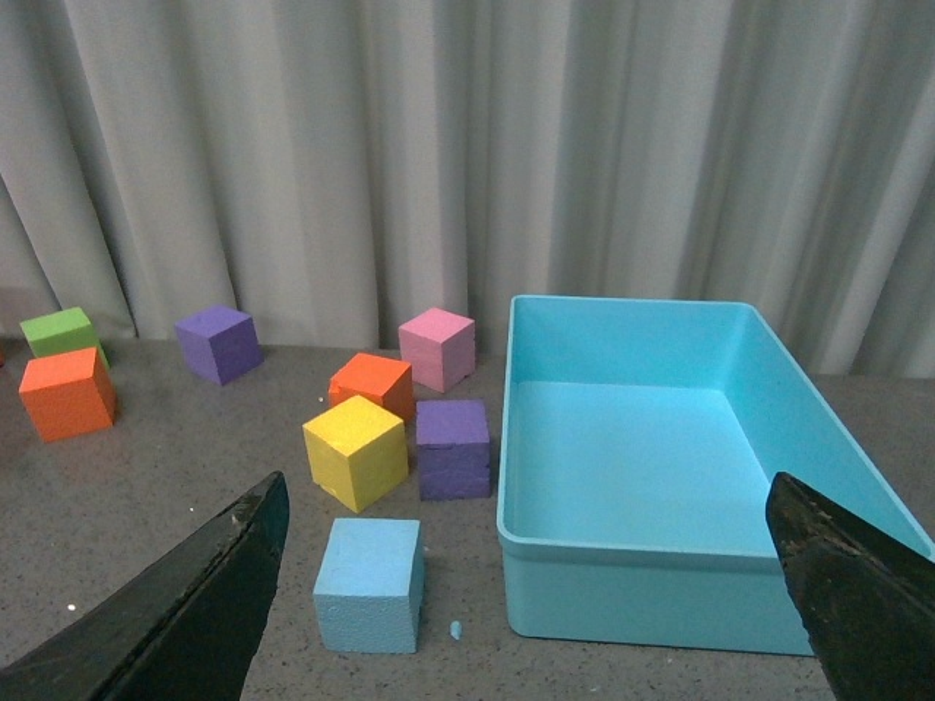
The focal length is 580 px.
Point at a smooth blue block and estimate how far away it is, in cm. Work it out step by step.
Location: (370, 583)
Endpoints: (369, 519), (369, 653)
Size in pixels = 653 - 519 = 134 px
Actual size ≈ 8.4 cm
Depth = focal length × actual size / size in pixels = 580 × 8.4 / 134 = 36.4 cm
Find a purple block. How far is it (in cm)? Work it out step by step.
Location: (456, 447)
Endpoints: (452, 400), (452, 498)
Size in pixels = 498 - 400 = 98 px
Actual size ≈ 8.2 cm
Depth = focal length × actual size / size in pixels = 580 × 8.2 / 98 = 48.5 cm
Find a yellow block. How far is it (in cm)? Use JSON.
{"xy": [355, 449], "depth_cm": 44.7}
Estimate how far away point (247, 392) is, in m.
0.633
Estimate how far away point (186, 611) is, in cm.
7.0
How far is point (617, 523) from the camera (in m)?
0.463
